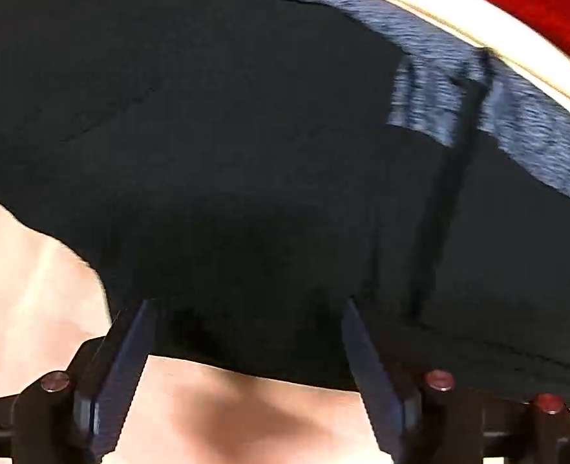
Query: How far are point (517,287) and point (221,427) from each other, in metres? Answer in JSON.
Result: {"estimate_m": 0.167}
Query: How far does the camera sit from point (221,427), in metres? Answer in JSON.
Result: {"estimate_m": 0.166}
Query: Distance of point (333,207) from camera < 0.09 m? Answer in JSON.
Result: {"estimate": false}
Query: Find the distance between point (94,301) and point (506,266). Report lengths in metres. Answer in JSON.
Result: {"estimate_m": 0.219}
Query: Between point (333,207) and point (67,176), how far is it, in metres? Answer in JSON.
Result: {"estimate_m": 0.127}
Query: How far is point (67,176) from me, looking through this camera, in metres? Answer in JSON.
Result: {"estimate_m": 0.167}
Query: What's the z-distance of point (517,287) from the camera, in metres? Answer in JSON.
Result: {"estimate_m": 0.189}
